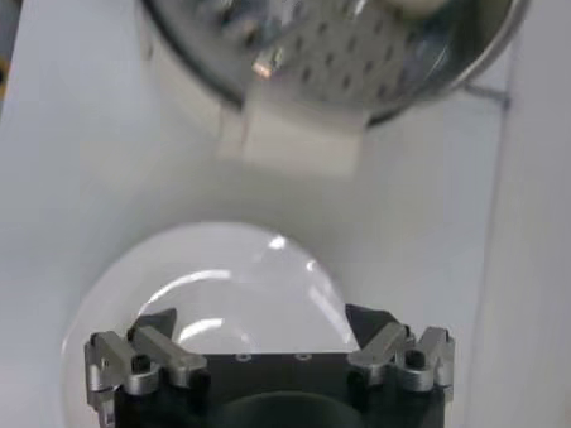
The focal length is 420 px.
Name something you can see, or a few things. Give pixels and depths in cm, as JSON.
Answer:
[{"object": "plate", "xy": [216, 283], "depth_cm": 43.5}]

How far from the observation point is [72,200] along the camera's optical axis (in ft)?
1.309

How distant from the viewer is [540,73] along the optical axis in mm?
568

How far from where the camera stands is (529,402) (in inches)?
19.00

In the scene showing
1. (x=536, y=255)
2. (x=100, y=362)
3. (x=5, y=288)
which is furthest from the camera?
(x=536, y=255)

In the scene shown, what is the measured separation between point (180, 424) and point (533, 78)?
617 mm

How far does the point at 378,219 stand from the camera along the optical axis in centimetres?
50.9

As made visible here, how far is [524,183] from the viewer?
0.543 m

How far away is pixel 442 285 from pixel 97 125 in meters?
0.444

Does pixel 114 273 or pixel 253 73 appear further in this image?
pixel 114 273

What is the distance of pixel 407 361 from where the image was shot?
160mm

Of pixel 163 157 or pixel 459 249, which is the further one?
pixel 459 249

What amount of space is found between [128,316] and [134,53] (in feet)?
0.892

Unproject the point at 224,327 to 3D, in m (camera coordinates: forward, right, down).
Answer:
(0.439, -0.066, 0.121)

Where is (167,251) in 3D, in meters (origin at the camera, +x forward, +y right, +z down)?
(0.408, -0.119, 0.038)

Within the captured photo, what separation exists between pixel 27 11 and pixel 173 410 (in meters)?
0.434

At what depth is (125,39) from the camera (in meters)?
0.421

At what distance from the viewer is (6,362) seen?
0.374m
